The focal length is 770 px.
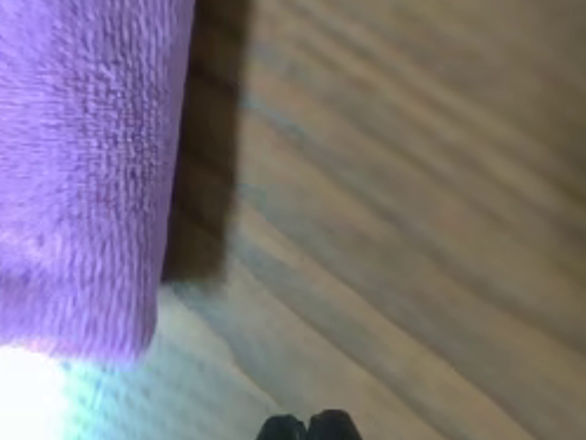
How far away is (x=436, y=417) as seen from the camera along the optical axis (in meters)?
0.197

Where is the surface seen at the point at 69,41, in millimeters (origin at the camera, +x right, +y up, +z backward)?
(-49, 39, -166)

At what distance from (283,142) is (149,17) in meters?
0.045

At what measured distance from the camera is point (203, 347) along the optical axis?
198mm

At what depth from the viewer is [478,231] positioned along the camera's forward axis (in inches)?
7.48

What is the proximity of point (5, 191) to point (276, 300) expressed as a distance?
0.070m

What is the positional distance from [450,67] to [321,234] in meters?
0.052

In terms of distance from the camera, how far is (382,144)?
0.189 meters

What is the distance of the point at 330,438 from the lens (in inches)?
3.40

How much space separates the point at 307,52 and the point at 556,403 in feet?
0.355

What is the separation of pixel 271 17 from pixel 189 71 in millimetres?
24

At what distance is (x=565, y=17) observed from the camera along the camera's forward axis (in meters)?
0.182

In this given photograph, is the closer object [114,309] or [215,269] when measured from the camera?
[114,309]

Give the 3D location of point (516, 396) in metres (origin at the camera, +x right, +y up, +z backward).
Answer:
(0.057, -0.045, -0.195)

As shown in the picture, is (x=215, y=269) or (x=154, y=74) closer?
(x=154, y=74)

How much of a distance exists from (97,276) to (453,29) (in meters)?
0.102

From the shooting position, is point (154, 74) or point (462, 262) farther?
point (462, 262)

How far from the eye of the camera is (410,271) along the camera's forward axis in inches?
7.57

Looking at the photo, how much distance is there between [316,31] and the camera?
0.186 metres

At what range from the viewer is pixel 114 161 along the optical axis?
0.554ft

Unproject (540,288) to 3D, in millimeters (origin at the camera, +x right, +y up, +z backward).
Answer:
(62, -17, -191)
